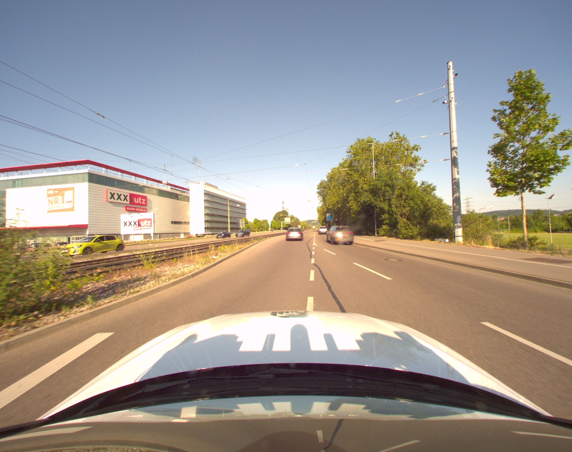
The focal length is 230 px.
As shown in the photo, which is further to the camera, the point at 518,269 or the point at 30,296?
the point at 518,269

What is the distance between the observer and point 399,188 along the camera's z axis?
27542 millimetres

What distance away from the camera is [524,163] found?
10661mm

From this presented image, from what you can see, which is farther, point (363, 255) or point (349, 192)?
point (349, 192)

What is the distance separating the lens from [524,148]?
11365mm

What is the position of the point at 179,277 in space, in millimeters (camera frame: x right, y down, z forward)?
(-3003, 1443, 6477)

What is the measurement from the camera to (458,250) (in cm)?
1163

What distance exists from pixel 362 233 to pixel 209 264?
30.5 metres

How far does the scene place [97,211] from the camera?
78.7m

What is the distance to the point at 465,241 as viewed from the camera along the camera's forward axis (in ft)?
49.3

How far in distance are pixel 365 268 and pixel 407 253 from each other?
5.59m

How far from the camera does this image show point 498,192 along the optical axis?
12313 millimetres

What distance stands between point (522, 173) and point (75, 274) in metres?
17.7

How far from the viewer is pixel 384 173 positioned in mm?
25438

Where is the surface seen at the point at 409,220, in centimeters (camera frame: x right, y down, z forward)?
(1199, -53, 2210)

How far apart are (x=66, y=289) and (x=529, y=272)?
11333mm

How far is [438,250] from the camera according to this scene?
12287 mm

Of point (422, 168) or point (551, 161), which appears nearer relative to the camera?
point (551, 161)

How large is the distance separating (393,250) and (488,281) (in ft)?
24.6

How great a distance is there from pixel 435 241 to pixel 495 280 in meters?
11.6

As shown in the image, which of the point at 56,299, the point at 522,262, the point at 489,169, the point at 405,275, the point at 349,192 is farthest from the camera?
the point at 349,192

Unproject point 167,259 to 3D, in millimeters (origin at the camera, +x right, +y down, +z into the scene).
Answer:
(-6683, 1868, 12938)

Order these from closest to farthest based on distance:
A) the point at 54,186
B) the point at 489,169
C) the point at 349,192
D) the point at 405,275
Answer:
the point at 405,275 < the point at 489,169 < the point at 349,192 < the point at 54,186
